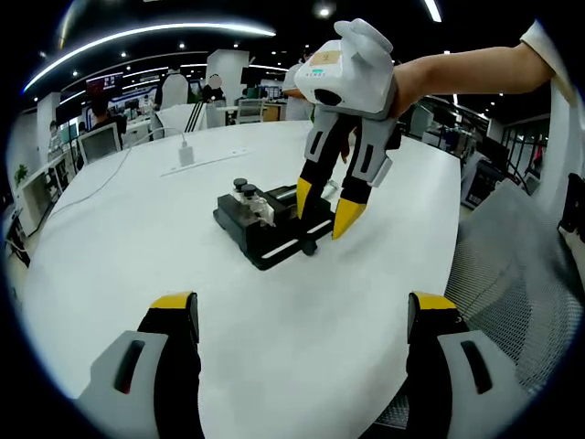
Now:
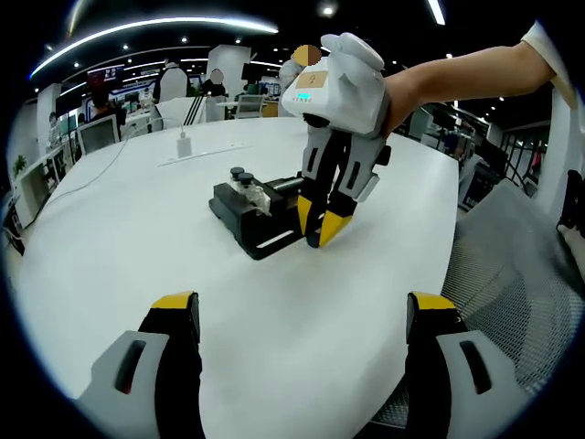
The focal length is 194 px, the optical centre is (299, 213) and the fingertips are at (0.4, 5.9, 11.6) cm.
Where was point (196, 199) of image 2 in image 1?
[200, 210]
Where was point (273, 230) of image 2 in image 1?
[278, 240]
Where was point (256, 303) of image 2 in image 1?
[262, 312]
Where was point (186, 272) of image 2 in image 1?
[189, 281]
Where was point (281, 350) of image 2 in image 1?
[285, 357]
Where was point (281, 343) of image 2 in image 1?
[286, 350]
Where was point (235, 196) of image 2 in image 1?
[239, 207]
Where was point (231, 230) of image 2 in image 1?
[236, 241]
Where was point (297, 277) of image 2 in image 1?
[302, 286]
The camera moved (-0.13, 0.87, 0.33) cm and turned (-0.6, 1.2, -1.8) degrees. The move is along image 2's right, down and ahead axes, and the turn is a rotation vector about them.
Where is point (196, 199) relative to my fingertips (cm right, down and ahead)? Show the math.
Match in image 1: (200, 210)
Lens distortion: small
Without the rotation = (200, 210) rotated by (0.6, -1.2, 1.8) degrees = (195, 205)
Parallax in y = 205 - 199 = 6 px, too small to triangulate
Depth by eye ≈ 27.9 cm
Right of the camera ≈ -16.4 cm
Down from the camera ≈ -2.1 cm
From the fingertips = (right, down, depth) - fingertips = (-16.4, -2.1, 27.9) - (0.4, 5.9, 11.6) = (-16.8, -8.0, 16.3) cm
Would closing now pinch that exact spot? no
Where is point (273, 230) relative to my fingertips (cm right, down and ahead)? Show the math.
Match in image 1: (278, 240)
Lens distortion: small
Without the rotation = (278, 240) rotated by (0.6, -1.2, 1.8) degrees = (273, 237)
Parallax in y = 237 - 230 = 7 px, too small to triangulate
Depth by eye ≈ 23.4 cm
Right of the camera = (x - centre x) · depth / focal length = (273 - 299) · 23.4 / 194 = -3.1 cm
Down from the camera = (y - centre y) · depth / focal length = (230 - 213) · 23.4 / 194 = 2.1 cm
From the fingertips = (right, down, depth) - fingertips = (-3.1, 2.1, 23.4) - (0.4, 5.9, 11.6) = (-3.5, -3.8, 11.8) cm
Would closing now pinch that exact spot? no
